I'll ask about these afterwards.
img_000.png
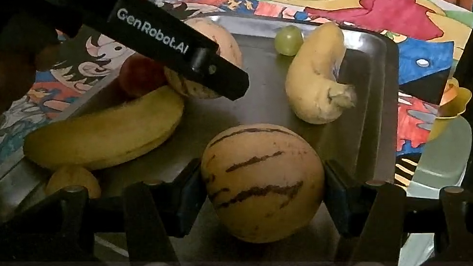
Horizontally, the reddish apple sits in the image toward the left.
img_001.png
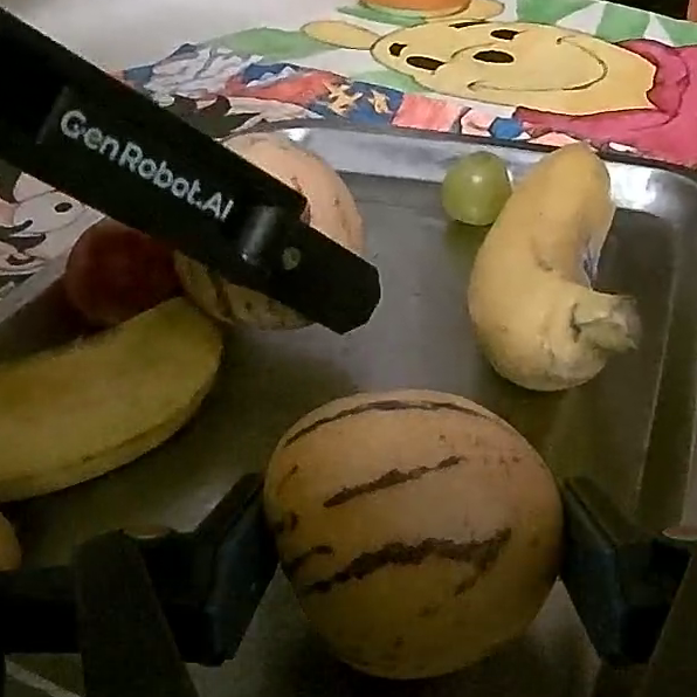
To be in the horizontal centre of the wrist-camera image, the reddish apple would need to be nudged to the right.
